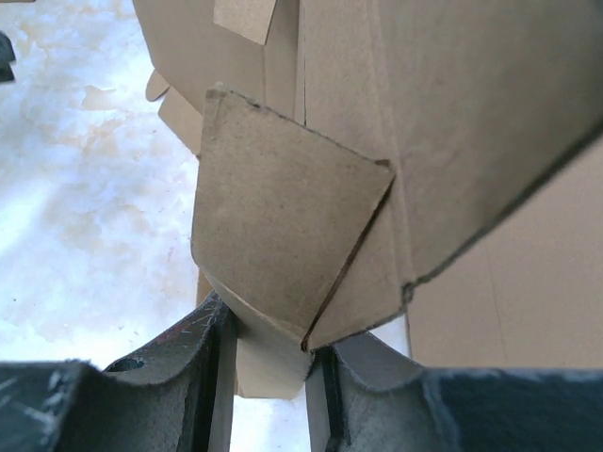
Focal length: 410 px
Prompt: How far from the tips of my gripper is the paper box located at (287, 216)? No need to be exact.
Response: 0.08 m

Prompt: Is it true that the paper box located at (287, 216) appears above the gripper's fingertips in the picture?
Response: yes

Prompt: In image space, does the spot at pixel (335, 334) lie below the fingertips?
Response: yes

